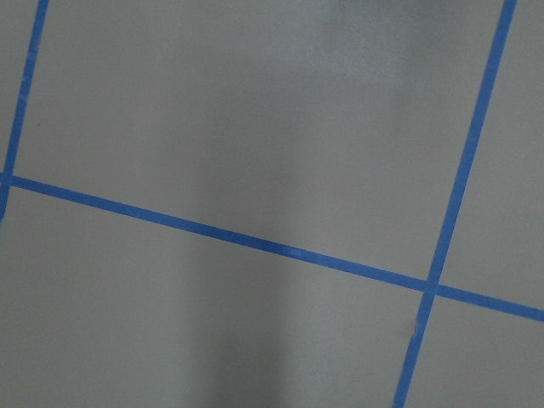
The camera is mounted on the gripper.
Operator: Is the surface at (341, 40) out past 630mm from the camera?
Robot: No
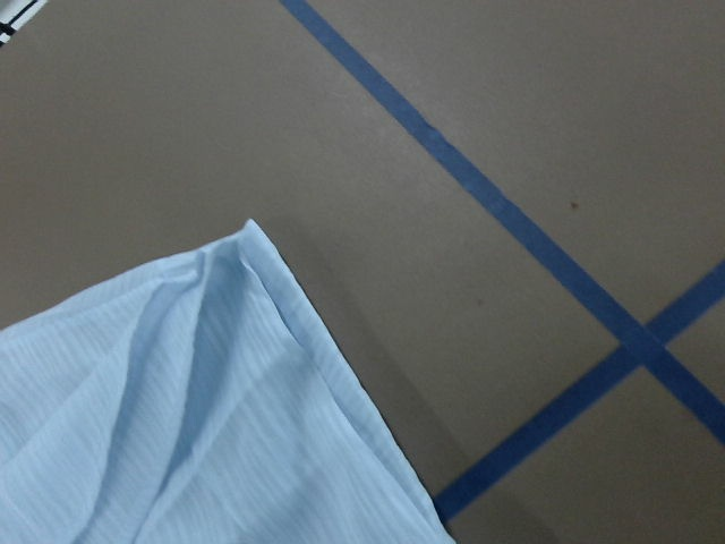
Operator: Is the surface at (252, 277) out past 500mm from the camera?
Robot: No
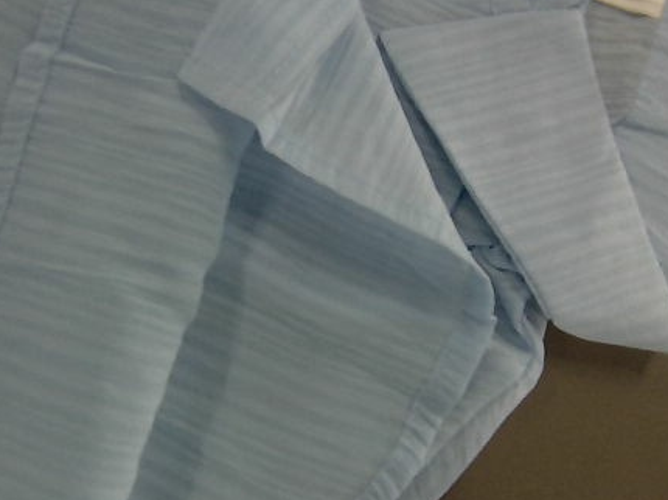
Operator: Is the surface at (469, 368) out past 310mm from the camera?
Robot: No
